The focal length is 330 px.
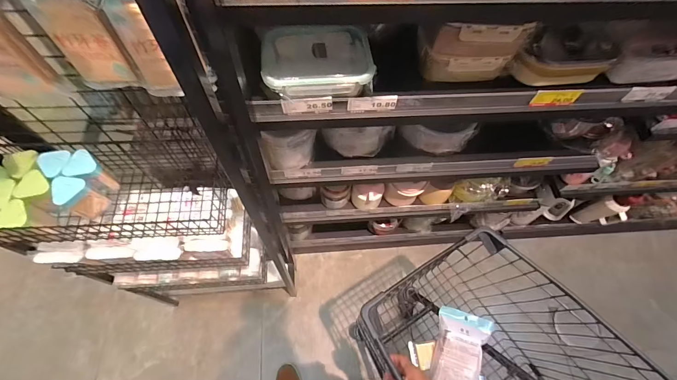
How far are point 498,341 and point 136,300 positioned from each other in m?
1.268

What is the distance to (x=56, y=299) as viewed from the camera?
125.1cm

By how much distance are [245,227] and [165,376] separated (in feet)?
2.677

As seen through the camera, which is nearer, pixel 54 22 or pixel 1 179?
pixel 54 22

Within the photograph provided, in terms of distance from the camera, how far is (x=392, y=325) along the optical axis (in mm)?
898

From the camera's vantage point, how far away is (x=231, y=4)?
1.351 ft

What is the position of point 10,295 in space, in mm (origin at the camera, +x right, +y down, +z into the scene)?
(-1250, 403, 1248)

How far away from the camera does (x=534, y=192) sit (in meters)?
1.129

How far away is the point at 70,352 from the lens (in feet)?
3.872

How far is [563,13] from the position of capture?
631mm

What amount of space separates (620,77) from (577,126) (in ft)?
0.679

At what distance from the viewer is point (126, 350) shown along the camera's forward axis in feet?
3.903

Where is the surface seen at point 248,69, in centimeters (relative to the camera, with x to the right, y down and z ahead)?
(-17.8, -23.9, 65.1)

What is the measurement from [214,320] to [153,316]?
0.743ft

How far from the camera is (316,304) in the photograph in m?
1.312

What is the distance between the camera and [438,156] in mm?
848

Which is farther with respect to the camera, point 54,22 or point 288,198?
point 288,198

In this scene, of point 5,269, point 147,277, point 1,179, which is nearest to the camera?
point 1,179

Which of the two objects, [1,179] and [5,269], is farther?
[5,269]

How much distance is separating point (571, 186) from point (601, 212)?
0.360m

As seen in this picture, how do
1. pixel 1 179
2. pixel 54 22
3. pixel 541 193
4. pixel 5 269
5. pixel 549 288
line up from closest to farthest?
pixel 54 22, pixel 1 179, pixel 549 288, pixel 541 193, pixel 5 269

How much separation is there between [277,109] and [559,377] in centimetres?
91.6

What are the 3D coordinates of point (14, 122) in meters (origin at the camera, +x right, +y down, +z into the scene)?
(-0.541, -0.113, 0.546)
